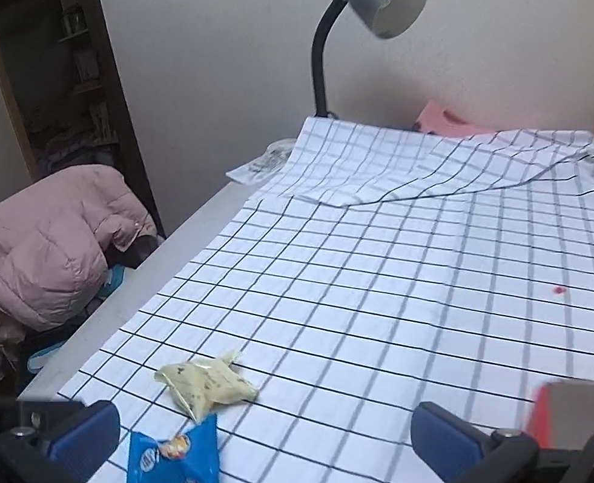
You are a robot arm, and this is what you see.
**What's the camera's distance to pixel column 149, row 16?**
Pixel column 149, row 16 sits about 1.08 metres away.

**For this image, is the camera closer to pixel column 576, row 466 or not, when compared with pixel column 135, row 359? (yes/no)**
yes

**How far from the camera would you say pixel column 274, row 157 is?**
That's 0.94 metres.

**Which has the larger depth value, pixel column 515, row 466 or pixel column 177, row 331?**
Pixel column 177, row 331, by depth.

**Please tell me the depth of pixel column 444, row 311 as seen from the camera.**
The camera is 0.47 metres from pixel column 444, row 311.

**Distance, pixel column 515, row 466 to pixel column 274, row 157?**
My estimate is 0.90 metres.

